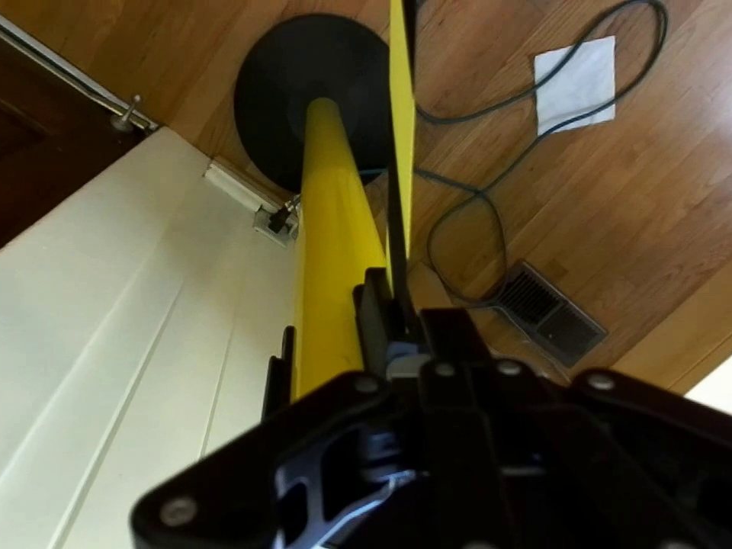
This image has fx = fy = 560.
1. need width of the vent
0.13 m
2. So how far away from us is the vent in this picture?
1.39 m
